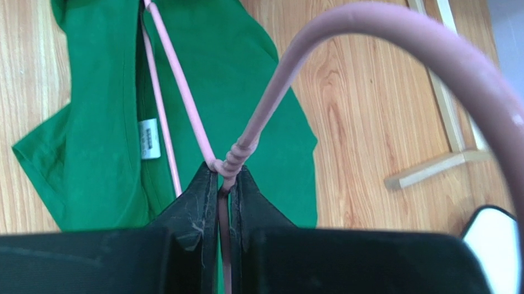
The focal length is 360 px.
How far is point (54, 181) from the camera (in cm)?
29.3
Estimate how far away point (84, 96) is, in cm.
30.7
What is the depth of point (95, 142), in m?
0.29
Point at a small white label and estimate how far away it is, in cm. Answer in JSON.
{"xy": [147, 125], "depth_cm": 29.6}
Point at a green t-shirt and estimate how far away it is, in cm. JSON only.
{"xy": [106, 189], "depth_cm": 27.5}
